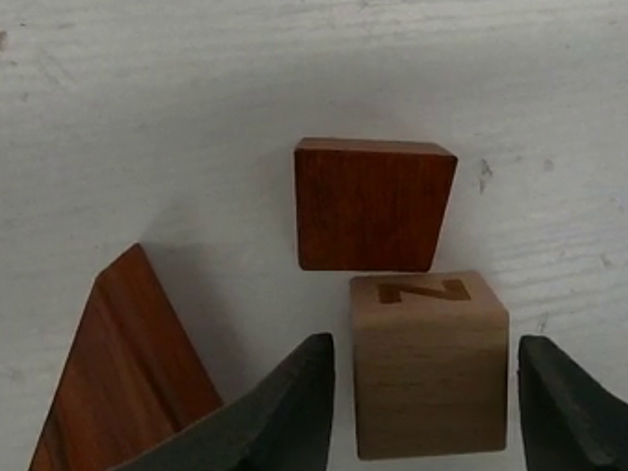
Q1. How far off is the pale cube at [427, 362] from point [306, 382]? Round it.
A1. 1 inch

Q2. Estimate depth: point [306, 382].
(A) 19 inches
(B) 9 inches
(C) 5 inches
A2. (C) 5 inches

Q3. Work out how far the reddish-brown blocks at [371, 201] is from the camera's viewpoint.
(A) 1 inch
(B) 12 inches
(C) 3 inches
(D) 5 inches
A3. (D) 5 inches

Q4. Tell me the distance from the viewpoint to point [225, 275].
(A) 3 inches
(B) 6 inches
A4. (B) 6 inches

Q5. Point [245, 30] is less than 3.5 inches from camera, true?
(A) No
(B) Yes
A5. (A) No

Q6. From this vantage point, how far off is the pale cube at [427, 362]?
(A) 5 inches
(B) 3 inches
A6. (A) 5 inches

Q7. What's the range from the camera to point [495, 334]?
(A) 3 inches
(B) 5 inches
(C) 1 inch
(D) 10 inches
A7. (B) 5 inches

